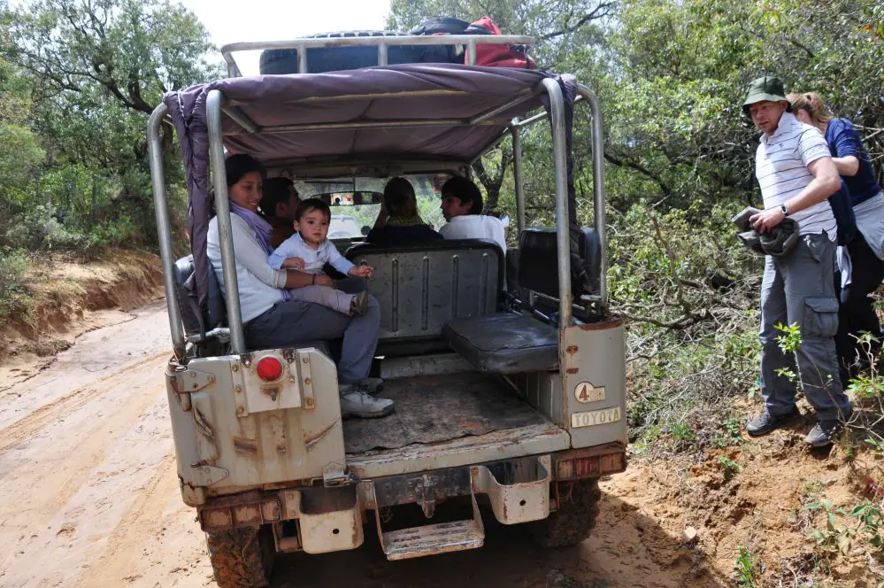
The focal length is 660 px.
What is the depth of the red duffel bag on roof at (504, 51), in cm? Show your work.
Edge pixels: (474, 21), (532, 68)
Real size ≈ 42.2 cm
Size in pixels = sqrt((532 - 474)^2 + (68 - 21)^2) = 75 px
Depth = focal length * real size / size in pixels = 660 * 42.2 / 75 = 371.4 cm
